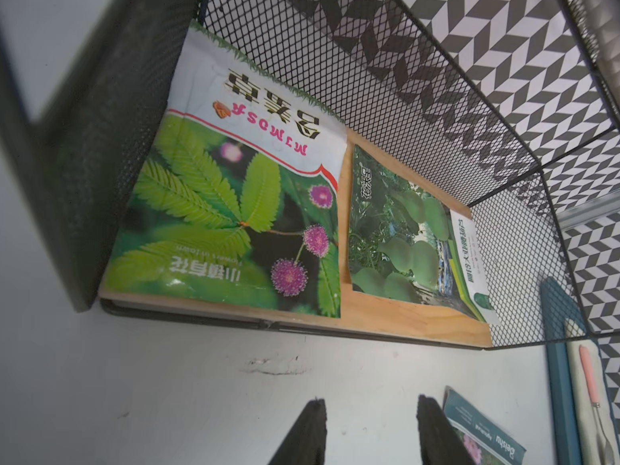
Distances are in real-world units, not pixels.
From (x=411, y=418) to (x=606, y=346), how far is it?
23.46 inches

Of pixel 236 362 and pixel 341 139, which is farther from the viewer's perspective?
pixel 341 139

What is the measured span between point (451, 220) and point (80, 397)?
0.31 m

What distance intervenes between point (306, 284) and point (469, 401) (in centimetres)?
19.7

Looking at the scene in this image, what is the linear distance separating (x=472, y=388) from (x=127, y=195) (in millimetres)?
295

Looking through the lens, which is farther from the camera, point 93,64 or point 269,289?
point 269,289

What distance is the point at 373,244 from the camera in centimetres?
20.4

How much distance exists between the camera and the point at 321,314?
0.16 meters

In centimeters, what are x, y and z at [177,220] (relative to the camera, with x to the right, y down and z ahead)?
(-6.4, -0.5, 14.5)

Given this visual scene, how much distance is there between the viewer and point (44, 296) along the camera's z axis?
11.8cm

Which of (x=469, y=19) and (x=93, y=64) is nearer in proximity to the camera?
(x=93, y=64)

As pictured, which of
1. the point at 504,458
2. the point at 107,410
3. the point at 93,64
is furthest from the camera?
the point at 504,458

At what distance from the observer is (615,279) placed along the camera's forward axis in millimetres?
461

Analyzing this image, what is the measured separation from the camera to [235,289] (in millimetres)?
147

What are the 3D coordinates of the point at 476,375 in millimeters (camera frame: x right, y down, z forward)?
(165, 133, 238)

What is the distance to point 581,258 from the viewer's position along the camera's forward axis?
0.52 metres

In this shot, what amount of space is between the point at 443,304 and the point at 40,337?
0.24 m

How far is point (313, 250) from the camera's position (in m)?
0.17

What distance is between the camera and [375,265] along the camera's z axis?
198mm

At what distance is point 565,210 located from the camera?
0.54m

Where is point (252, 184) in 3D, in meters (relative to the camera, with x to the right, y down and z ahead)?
(-0.033, -0.026, 0.171)

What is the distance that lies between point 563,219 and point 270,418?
755 mm

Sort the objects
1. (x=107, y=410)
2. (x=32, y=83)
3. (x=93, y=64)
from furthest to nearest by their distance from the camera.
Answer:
1. (x=32, y=83)
2. (x=107, y=410)
3. (x=93, y=64)
